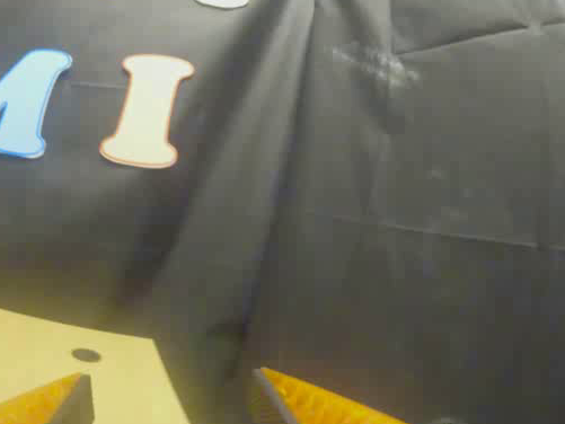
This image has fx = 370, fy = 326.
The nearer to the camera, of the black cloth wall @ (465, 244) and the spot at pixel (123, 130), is the black cloth wall @ (465, 244).
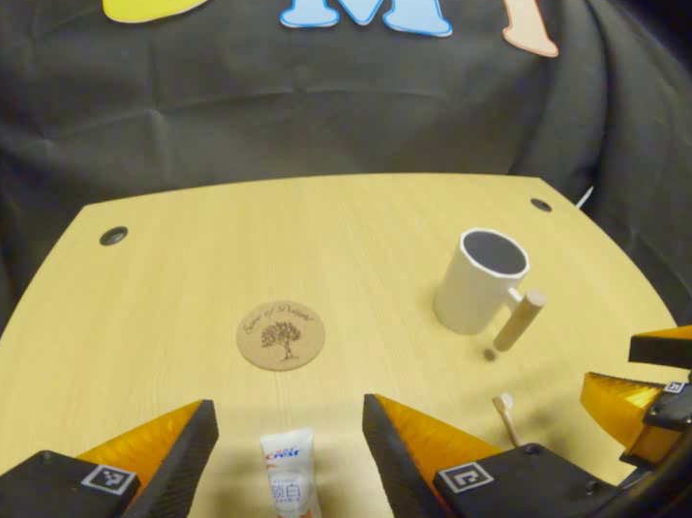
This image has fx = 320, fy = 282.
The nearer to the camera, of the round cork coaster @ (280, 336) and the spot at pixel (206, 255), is the round cork coaster @ (280, 336).
